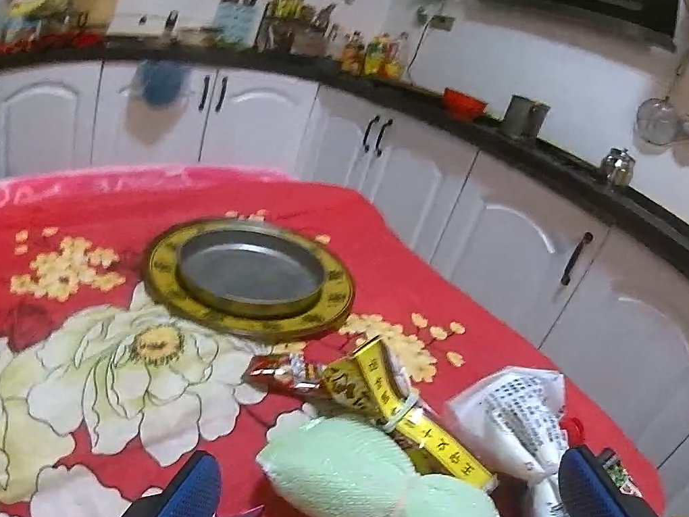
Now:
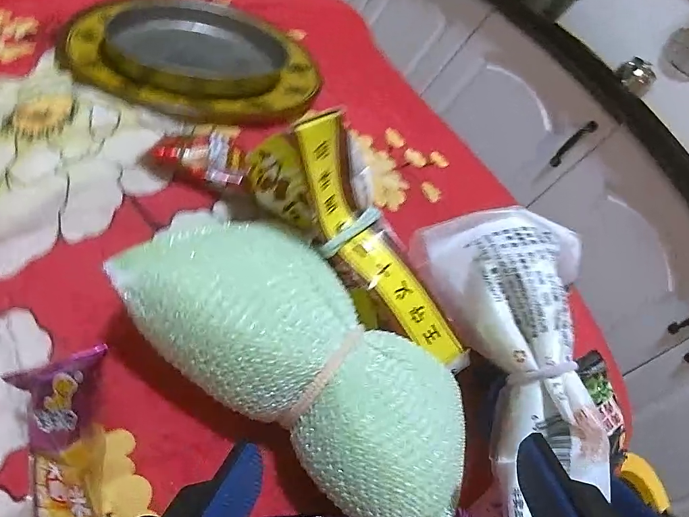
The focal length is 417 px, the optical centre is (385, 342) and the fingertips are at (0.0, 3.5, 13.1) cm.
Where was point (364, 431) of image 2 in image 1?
out of view
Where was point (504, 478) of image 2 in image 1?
out of view
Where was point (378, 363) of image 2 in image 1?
[432, 494]
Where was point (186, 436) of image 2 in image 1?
out of view
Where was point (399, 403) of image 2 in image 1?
[450, 515]
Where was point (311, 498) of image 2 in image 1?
out of view
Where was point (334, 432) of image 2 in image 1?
out of view
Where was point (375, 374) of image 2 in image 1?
[431, 501]
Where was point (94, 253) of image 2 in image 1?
[227, 446]
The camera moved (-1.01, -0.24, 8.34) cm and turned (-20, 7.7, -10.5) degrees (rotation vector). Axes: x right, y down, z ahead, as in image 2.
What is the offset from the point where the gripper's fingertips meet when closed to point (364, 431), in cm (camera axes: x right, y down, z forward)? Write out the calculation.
Match in image 1: out of view, so can't triangulate
Estimated depth ≈ 11.2 cm
Right of the camera = (x - centre x) * depth / focal length = (364 - 385) * 11.2 / 417 = -0.6 cm
Down from the camera = (y - centre y) * depth / focal length = (431 - 342) * 11.2 / 417 = 2.4 cm
From the fingertips = (right, down, depth) - fingertips = (-0.6, 2.4, 11.2) - (0.0, 3.5, 13.1) = (-0.6, -1.1, -1.9) cm
Between the fingers? maybe
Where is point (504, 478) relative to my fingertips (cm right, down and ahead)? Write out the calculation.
Match in image 1: out of view, so can't triangulate
Estimated depth ≈ 14.7 cm
Right of the camera ≈ 4.5 cm
Down from the camera ≈ 5.1 cm
From the fingertips = (right, down, depth) - fingertips = (4.5, 5.1, 14.7) - (0.0, 3.5, 13.1) = (4.5, 1.6, 1.6) cm
Between the fingers? no
